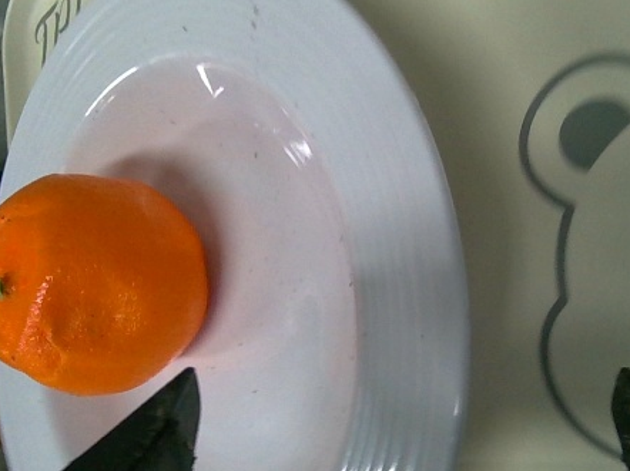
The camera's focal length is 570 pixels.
Straight-line range from the fingertips to the plate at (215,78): 4 inches.
The horizontal offset in the image from the tool tip to the orange at (93,281) is 3 inches left.
Moving straight along its axis, the tool tip reaches the level of the orange at (93,281) after 2 inches.
